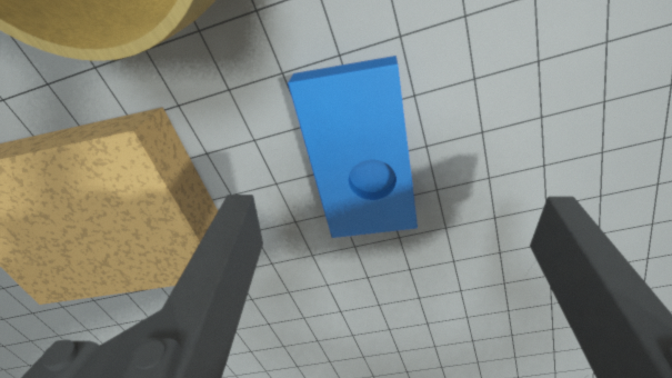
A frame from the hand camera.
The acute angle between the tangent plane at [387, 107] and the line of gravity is 90 degrees.
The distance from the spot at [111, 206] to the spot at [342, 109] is 8 cm.
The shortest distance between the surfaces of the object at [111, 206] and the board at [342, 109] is 4 cm.
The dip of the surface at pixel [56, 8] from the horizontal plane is 86 degrees.
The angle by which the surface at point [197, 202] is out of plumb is 0 degrees.
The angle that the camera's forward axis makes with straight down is 35 degrees.
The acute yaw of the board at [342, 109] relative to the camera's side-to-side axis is 78 degrees.
